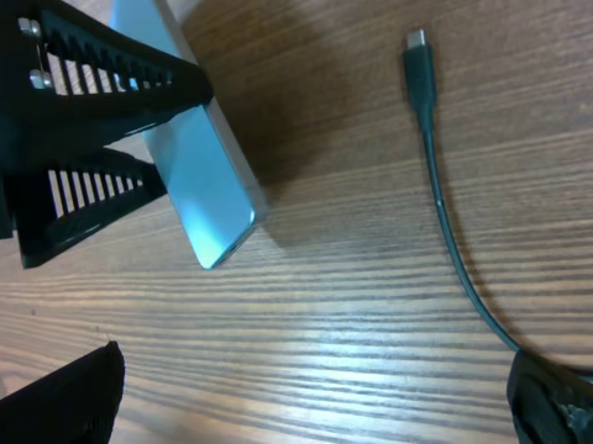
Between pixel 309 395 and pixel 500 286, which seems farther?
pixel 309 395

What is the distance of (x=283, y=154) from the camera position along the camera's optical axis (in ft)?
0.71

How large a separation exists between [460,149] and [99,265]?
286mm

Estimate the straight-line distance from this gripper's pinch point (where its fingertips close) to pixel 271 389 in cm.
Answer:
18.5

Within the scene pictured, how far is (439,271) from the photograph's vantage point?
187 millimetres

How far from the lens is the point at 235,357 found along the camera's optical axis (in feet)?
0.90

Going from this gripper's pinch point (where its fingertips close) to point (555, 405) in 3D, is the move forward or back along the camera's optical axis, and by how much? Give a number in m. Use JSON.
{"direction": "back", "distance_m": 0.020}

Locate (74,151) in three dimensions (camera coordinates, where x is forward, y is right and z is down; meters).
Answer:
(0.137, -0.074, -0.024)

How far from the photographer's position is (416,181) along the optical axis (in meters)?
0.18

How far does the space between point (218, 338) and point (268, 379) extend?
4.5 cm

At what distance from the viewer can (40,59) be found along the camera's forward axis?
0.417ft

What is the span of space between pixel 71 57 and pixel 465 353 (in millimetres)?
210

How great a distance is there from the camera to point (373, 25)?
176mm

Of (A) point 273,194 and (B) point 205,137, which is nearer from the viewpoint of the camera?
(B) point 205,137

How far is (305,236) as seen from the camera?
22.1 cm

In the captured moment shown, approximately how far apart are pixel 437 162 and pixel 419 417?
0.14 meters

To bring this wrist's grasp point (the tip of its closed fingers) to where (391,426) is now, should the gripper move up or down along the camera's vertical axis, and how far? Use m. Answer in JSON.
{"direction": "down", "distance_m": 0.080}

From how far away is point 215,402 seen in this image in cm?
29.6

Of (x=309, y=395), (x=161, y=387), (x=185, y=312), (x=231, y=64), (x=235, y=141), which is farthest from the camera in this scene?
(x=161, y=387)

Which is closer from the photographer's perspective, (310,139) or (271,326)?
(310,139)

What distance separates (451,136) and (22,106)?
0.506 ft

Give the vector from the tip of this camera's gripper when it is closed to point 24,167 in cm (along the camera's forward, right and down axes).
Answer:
(3.2, -8.8, -5.2)

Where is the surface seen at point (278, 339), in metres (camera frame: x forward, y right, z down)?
(0.249, -0.011, 0.073)

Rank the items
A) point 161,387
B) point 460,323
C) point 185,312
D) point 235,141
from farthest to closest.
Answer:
point 161,387 → point 185,312 → point 460,323 → point 235,141

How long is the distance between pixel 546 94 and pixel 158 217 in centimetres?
23.5

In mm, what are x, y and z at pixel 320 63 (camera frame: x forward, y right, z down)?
(193, 12, -77)

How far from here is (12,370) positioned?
1.526 ft
